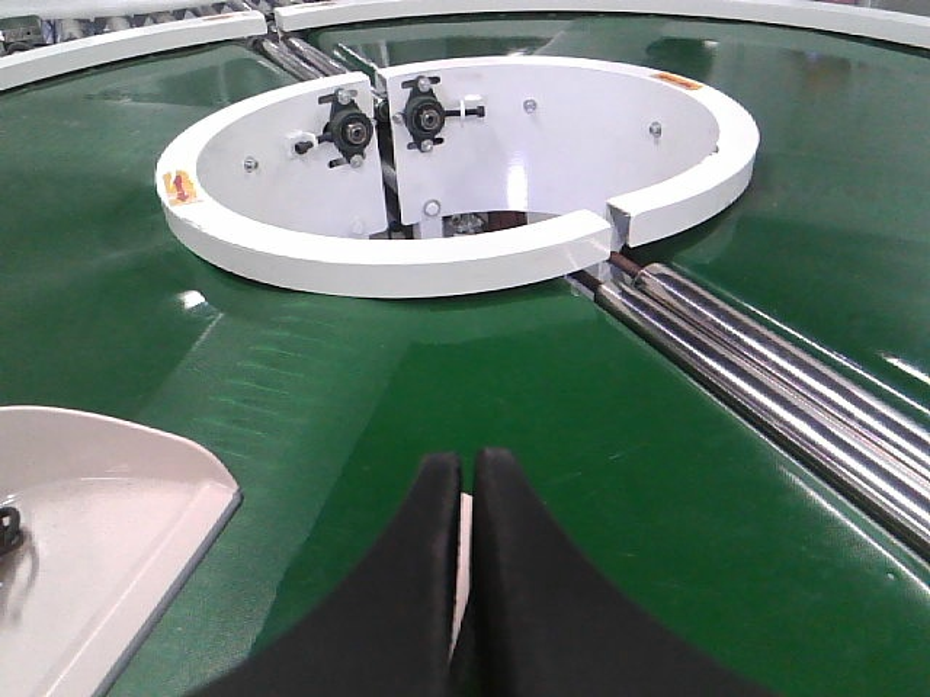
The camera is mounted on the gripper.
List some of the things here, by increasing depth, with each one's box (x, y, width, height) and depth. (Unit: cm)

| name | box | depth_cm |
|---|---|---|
| metal rail | [594, 283, 336, 276] | 39.6 |
| white plastic panel | [0, 407, 240, 290] | 40.1 |
| metal rail | [634, 264, 296, 220] | 42.9 |
| white plastic panel | [609, 87, 151, 160] | 63.1 |
| white curved frame | [155, 57, 604, 241] | 72.4 |
| white plastic panel | [158, 73, 229, 165] | 88.6 |
| black metal valve | [294, 89, 81, 78] | 97.8 |
| black metal valve | [401, 76, 84, 76] | 102.8 |
| white plastic panel | [381, 57, 338, 167] | 105.4 |
| white curved frame | [379, 57, 381, 191] | 105.7 |
| metal rail | [283, 38, 66, 38] | 127.1 |
| metal rail | [257, 38, 67, 42] | 129.7 |

